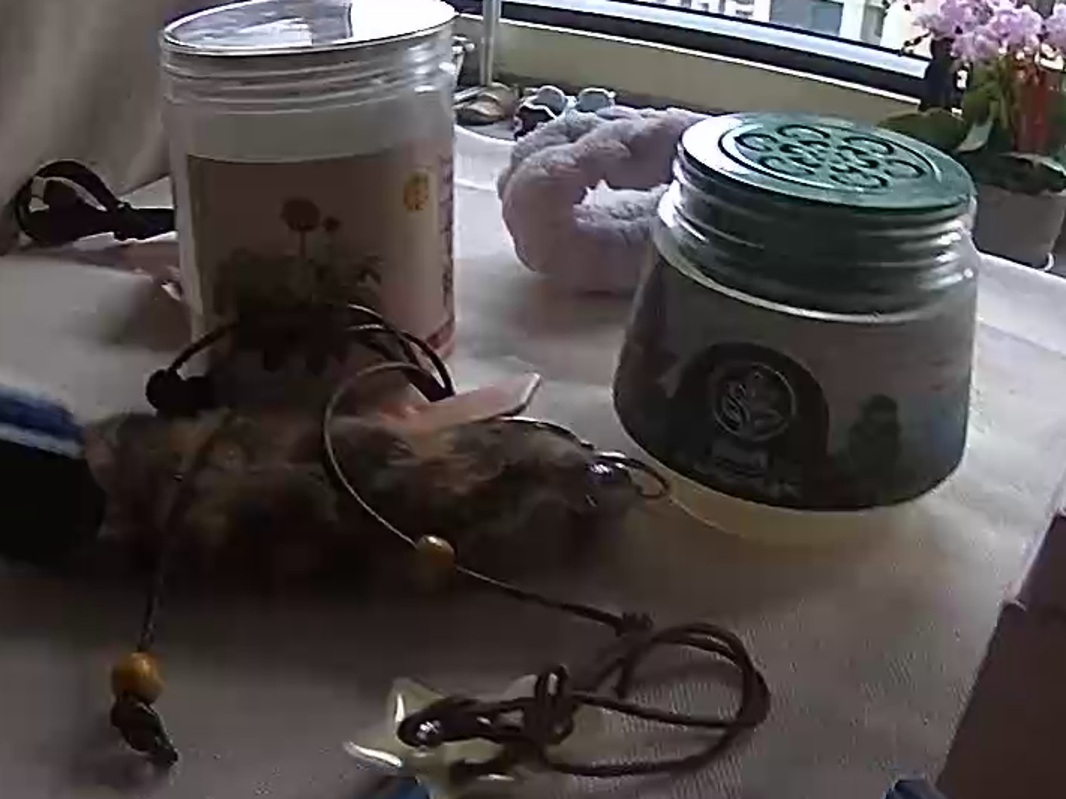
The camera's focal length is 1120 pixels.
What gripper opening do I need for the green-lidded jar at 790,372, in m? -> about 0.074 meters
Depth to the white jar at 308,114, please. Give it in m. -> about 0.225 meters
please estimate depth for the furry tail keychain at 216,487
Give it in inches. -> about 8.7 inches
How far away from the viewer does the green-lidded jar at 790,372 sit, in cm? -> about 22.1 centimeters
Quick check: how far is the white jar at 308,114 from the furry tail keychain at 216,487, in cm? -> about 8.4 centimeters
